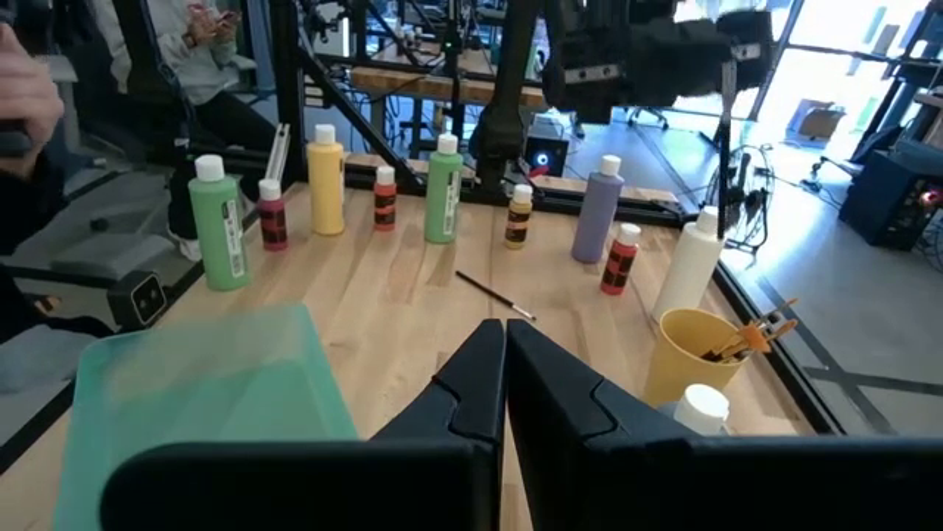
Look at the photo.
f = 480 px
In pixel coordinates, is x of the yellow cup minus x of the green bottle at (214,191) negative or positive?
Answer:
positive
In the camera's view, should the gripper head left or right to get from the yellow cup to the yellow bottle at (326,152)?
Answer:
left
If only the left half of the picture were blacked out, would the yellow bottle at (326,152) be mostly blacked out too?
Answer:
yes
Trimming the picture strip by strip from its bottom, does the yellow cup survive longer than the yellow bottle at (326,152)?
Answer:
no
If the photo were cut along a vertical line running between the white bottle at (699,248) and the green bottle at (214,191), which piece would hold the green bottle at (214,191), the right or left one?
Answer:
left
